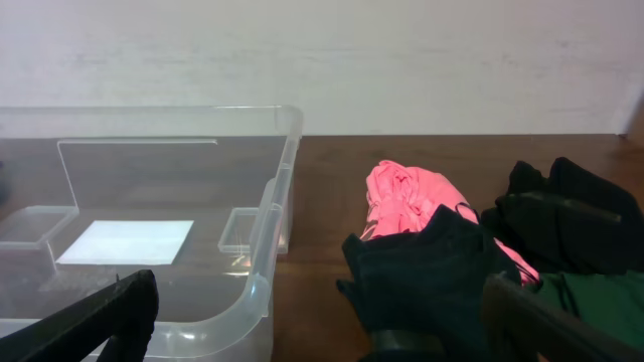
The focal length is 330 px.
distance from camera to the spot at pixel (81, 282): 31.9 cm.
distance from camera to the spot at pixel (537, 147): 55.8 cm.
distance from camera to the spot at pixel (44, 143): 39.1 cm.
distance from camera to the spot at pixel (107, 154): 39.4 cm.
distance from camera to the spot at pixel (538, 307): 7.1 cm.
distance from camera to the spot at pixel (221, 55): 55.6 cm.
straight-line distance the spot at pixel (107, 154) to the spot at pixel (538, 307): 44.9 cm.
